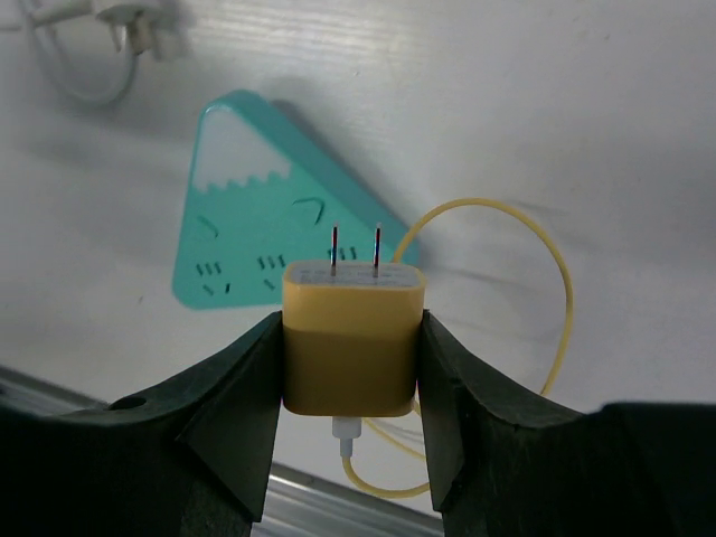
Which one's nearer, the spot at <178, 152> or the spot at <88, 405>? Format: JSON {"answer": "spot at <178, 152>"}
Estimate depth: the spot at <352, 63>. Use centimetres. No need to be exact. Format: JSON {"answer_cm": 23}
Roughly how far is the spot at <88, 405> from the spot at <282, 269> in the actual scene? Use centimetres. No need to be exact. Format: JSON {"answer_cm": 26}
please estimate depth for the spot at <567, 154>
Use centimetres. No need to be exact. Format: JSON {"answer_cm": 22}
